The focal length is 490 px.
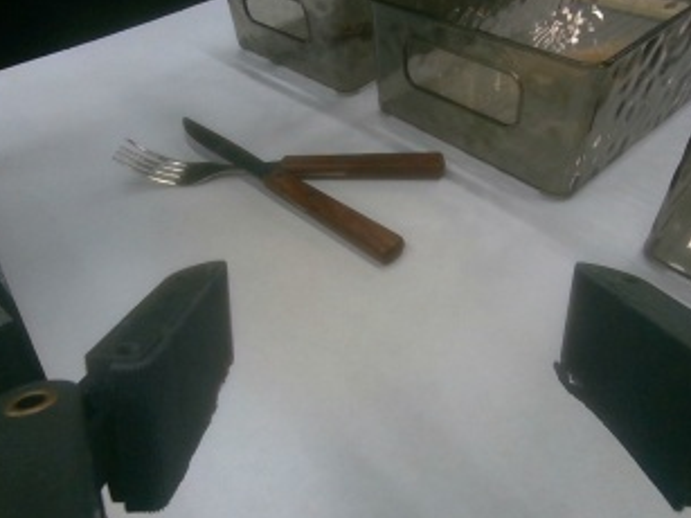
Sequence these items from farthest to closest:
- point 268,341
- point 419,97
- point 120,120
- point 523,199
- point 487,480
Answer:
point 120,120
point 419,97
point 523,199
point 268,341
point 487,480

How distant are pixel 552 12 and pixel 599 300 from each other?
1.391 ft

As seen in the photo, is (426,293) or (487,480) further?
(426,293)

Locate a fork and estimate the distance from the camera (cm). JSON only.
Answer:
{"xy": [156, 165], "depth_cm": 32.4}

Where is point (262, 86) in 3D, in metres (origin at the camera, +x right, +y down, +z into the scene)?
(-0.066, -0.137, 0.390)

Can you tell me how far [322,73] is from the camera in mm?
368

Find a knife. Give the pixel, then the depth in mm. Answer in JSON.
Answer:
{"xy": [298, 190], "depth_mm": 276}

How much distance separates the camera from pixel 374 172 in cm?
28.8

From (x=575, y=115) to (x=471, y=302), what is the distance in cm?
10.0

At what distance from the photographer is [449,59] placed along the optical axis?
265 mm

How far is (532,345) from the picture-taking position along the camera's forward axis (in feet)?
0.668

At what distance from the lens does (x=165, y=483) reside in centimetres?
7.1

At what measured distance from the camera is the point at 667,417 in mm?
73

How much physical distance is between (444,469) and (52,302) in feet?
0.680

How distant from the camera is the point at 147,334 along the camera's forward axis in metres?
0.071

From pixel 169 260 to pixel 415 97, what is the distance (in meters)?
0.177

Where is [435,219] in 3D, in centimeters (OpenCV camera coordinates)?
(4.8, -2.1, 26.2)

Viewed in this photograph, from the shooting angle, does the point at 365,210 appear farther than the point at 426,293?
Yes

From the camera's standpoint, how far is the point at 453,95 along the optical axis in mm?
277
